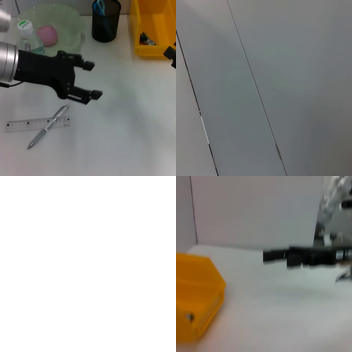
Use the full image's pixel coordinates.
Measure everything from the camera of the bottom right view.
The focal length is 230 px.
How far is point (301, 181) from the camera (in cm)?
68.6
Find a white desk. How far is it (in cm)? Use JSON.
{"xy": [287, 314], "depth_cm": 49.9}
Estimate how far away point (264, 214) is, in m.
0.743
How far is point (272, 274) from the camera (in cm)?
65.0
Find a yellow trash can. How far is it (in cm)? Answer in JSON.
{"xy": [185, 299], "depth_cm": 50.7}
